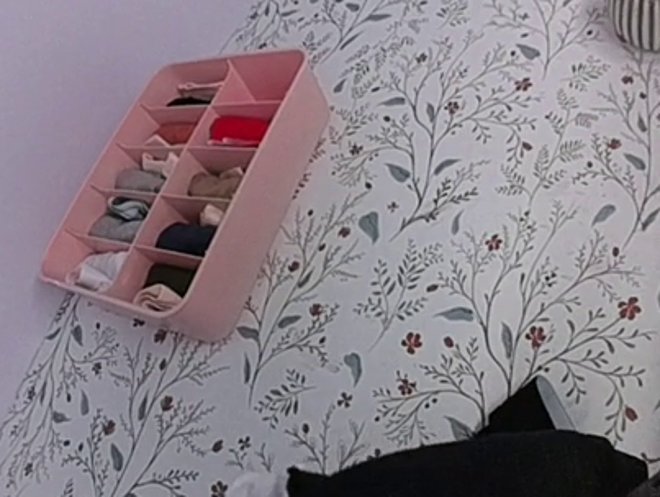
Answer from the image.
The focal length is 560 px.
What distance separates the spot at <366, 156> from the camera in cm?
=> 54.5 centimetres.
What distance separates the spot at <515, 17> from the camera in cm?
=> 56.4 centimetres.
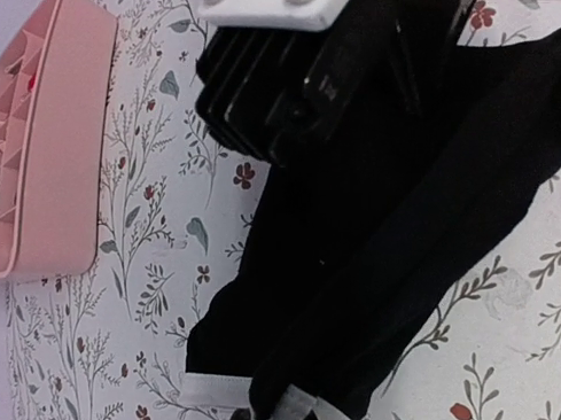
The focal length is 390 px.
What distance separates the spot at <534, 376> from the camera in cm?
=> 13.6 centimetres.
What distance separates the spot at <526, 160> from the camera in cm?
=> 14.9 centimetres.
